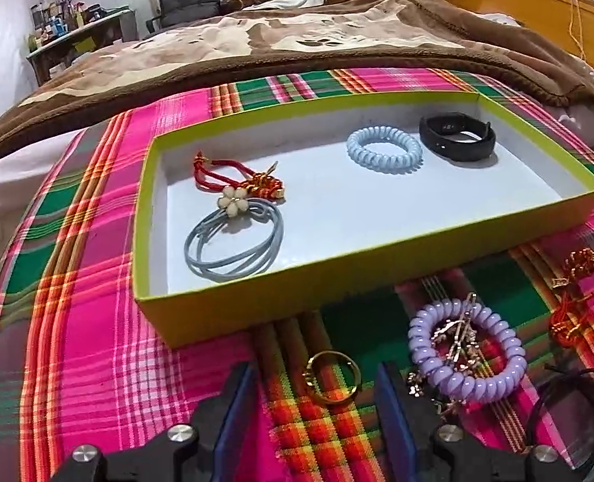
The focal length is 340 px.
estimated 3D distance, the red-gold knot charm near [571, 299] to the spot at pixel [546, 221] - 5 centimeters
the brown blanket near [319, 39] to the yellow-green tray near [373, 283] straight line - 97 centimeters
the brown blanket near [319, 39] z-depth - 87 centimeters
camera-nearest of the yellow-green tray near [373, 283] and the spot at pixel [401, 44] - the yellow-green tray near [373, 283]
